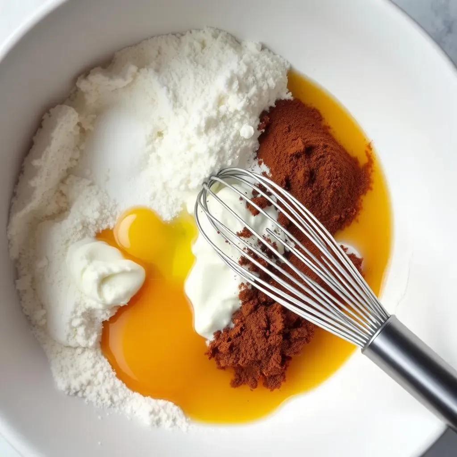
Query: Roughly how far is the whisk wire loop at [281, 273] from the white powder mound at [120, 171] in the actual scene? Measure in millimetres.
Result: About 85 millimetres, straight-line.
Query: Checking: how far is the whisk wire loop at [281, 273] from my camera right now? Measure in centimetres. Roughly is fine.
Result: 32 centimetres from the camera.
